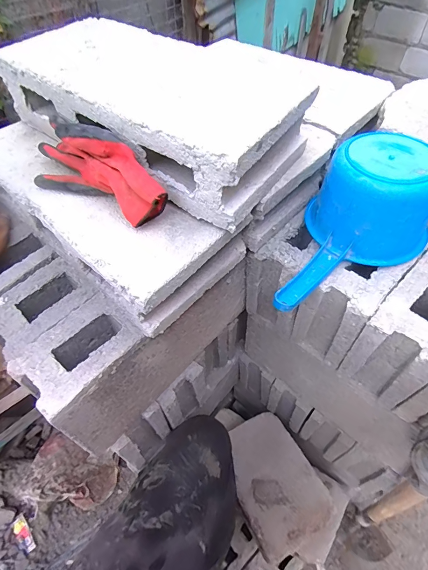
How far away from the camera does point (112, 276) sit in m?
0.360

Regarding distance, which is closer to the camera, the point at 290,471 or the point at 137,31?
the point at 137,31

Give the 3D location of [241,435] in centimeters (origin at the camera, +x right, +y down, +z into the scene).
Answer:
(7.0, 38.7, 88.1)

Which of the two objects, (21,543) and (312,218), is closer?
(312,218)

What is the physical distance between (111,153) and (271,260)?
10.37 inches

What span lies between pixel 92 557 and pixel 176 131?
0.578 m

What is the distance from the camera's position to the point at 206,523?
579mm

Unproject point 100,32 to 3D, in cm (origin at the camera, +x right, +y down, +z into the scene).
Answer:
(-16.2, -35.8, 47.9)

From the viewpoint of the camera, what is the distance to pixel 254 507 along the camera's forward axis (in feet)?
2.558

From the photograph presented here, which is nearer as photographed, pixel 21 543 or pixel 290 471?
pixel 290 471

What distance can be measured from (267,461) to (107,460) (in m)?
0.759

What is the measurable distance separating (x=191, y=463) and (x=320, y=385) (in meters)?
0.281

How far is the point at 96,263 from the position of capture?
37.4 cm

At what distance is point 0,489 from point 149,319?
1247 mm

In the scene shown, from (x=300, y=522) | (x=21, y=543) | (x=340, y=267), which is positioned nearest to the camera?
(x=340, y=267)

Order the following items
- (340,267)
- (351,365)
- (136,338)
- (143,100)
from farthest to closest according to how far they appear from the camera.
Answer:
(351,365)
(340,267)
(136,338)
(143,100)

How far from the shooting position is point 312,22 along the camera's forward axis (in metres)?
2.158

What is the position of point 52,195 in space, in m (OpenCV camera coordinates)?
(-0.204, -0.113, 0.428)

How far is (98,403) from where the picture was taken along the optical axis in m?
0.427

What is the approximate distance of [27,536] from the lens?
113.0 cm

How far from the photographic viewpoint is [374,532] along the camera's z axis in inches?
42.46

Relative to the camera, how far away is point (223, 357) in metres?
0.769

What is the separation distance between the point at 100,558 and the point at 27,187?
0.520 metres
